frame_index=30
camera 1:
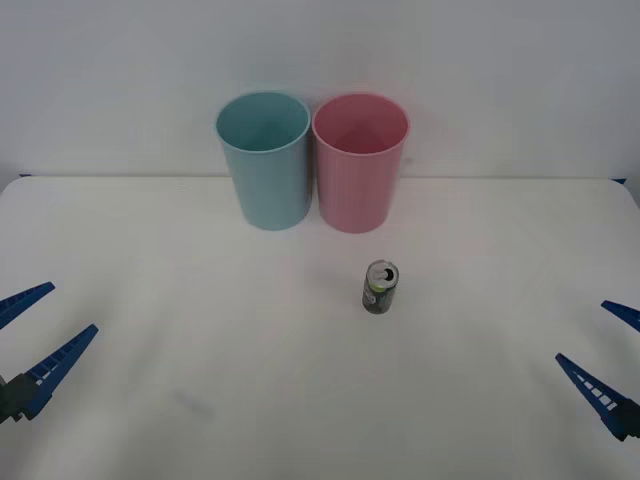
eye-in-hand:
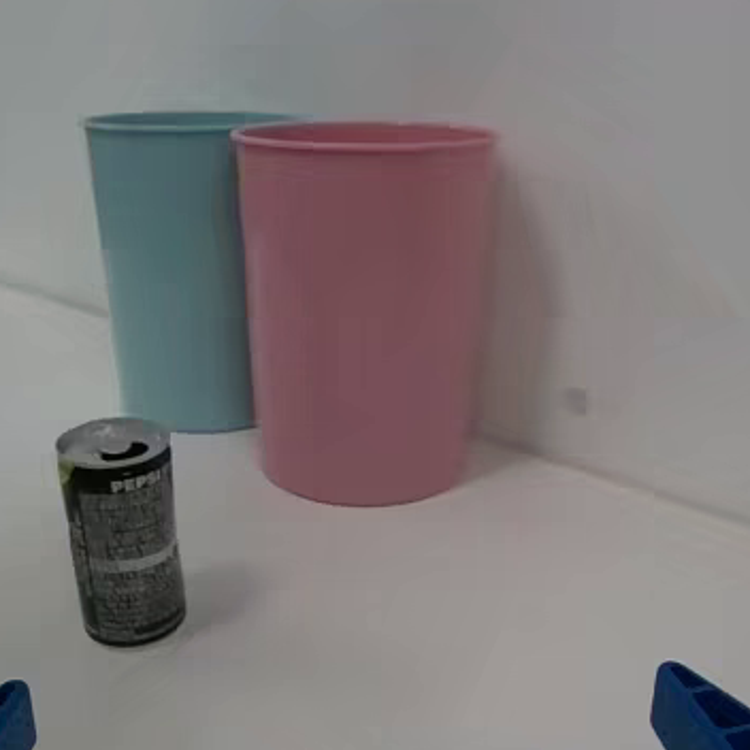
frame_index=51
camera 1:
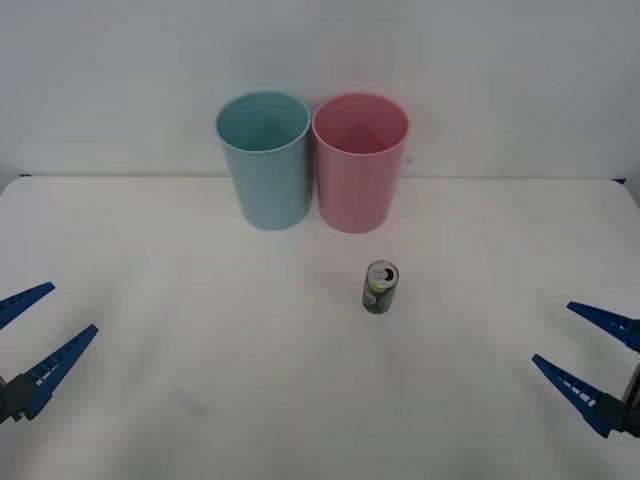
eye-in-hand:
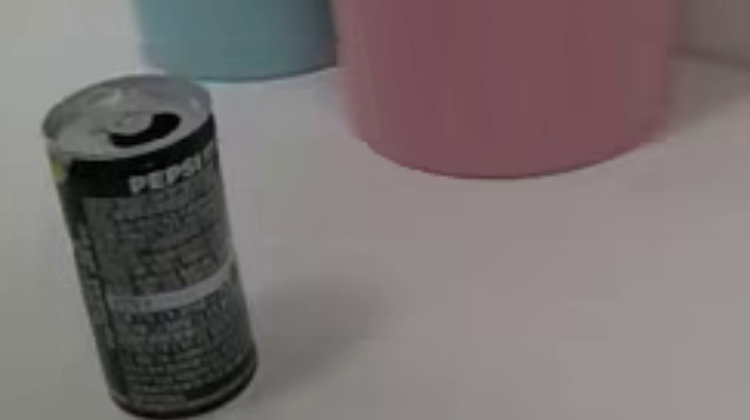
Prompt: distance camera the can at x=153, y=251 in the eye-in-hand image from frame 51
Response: 36.6 cm

